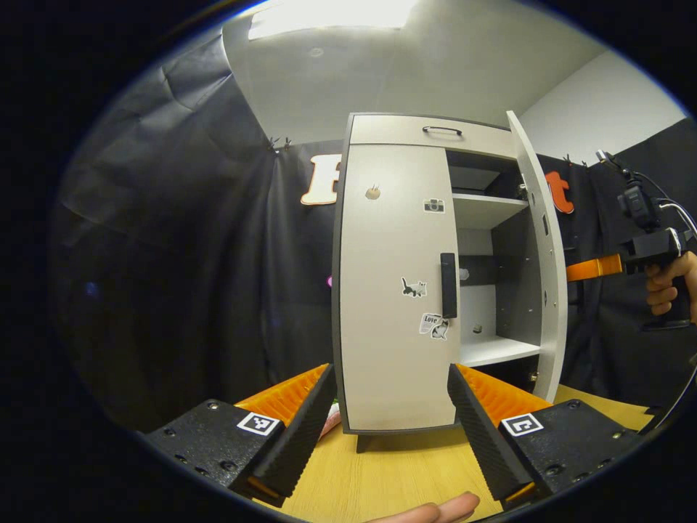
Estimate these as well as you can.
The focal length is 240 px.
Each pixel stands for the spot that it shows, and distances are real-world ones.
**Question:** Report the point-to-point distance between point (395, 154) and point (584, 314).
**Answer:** Point (584, 314) lies at a distance from point (395, 154) of about 112 cm.

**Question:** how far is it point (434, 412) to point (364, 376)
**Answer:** Measured in 3D, the distance from point (434, 412) to point (364, 376) is 20 cm.

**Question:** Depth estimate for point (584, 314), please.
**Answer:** Looking through the camera, point (584, 314) is about 61 cm away.

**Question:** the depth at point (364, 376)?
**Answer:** Seen from the camera, point (364, 376) lies at a depth of 43 cm.

